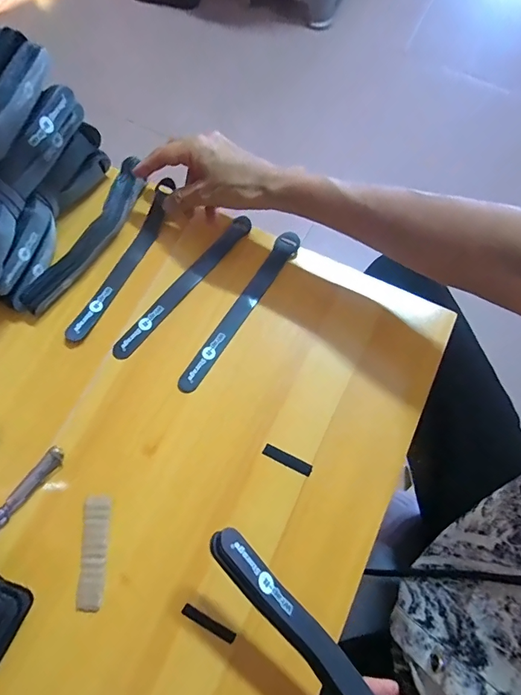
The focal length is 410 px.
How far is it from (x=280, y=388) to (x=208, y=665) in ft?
0.78

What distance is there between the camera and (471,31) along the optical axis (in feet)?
4.39

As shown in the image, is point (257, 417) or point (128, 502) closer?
point (128, 502)

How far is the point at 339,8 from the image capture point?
4.498 ft

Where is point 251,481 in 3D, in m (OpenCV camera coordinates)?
(-0.009, 0.125, 0.383)

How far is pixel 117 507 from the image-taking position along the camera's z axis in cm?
35.8

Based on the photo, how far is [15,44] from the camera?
355 mm

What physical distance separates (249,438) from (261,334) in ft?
0.34

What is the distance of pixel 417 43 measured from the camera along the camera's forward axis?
4.688ft

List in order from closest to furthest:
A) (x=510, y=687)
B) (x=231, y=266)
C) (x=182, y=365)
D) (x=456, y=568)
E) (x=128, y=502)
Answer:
1. (x=510, y=687)
2. (x=456, y=568)
3. (x=128, y=502)
4. (x=182, y=365)
5. (x=231, y=266)

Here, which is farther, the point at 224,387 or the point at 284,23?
the point at 284,23

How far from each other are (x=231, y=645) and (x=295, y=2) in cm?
165.6

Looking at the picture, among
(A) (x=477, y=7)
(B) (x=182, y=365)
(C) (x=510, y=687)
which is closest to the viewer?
(C) (x=510, y=687)

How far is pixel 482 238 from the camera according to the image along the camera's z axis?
0.30m

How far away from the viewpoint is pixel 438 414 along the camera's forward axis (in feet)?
1.43

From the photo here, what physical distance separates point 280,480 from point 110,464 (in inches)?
6.09

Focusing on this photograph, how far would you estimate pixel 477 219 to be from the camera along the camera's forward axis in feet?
0.98

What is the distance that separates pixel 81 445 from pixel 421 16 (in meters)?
1.73

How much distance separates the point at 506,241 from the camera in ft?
0.95

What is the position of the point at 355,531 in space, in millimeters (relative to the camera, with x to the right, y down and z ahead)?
(85, 165, 368)

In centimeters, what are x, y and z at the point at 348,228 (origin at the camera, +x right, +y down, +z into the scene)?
(7.5, -10.1, 35.4)

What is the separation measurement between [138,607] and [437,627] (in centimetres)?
23.8

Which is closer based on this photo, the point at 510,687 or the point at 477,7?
the point at 510,687
